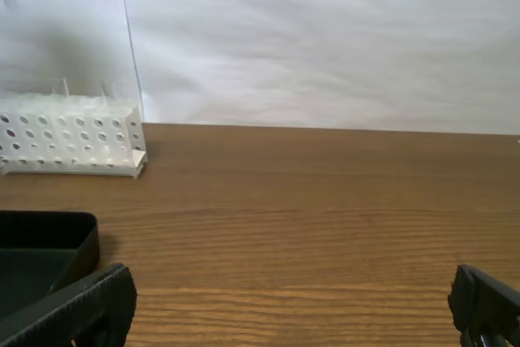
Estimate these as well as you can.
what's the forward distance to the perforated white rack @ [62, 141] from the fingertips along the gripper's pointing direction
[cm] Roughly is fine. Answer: 32 cm.
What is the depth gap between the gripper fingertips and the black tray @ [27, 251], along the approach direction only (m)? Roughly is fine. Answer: 0.18 m.
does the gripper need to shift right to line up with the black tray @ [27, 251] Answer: No.
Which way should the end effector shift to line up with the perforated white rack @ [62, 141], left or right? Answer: Left.
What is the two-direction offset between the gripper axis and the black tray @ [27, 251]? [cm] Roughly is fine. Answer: Left 27 cm, down 14 cm.
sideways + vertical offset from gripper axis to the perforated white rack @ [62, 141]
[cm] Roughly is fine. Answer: Left 30 cm, down 8 cm.
